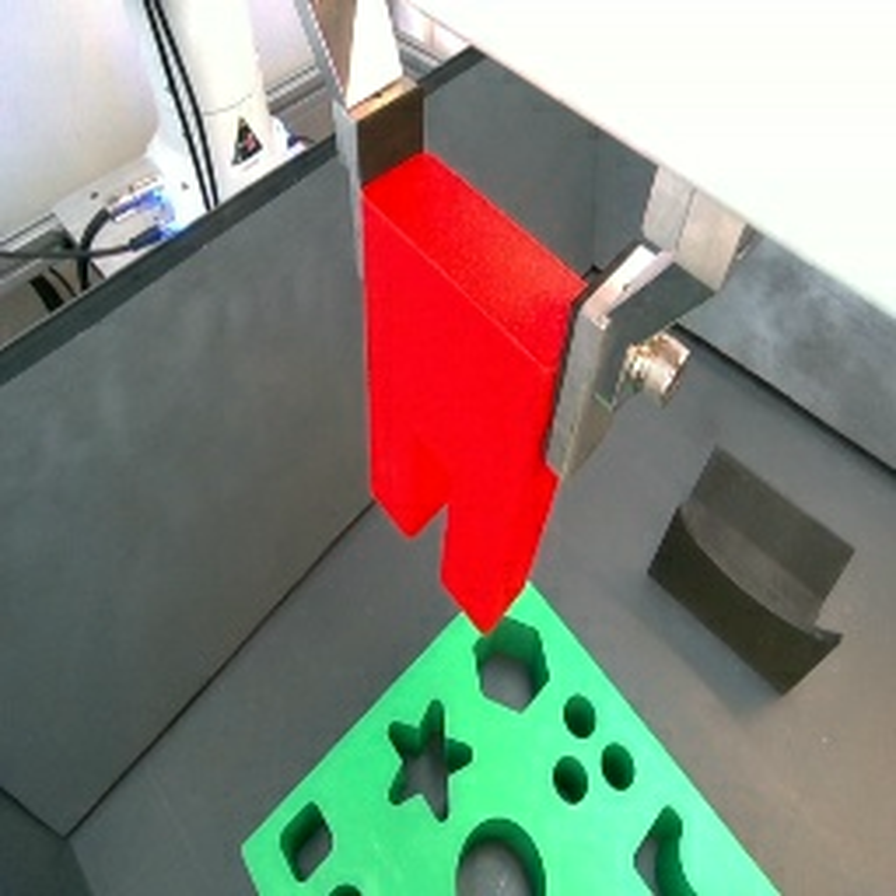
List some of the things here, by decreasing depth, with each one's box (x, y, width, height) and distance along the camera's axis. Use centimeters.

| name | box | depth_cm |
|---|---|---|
| black curved block | [651, 452, 203, 241] | 46.4 |
| green shape sorting board | [245, 584, 532, 312] | 35.5 |

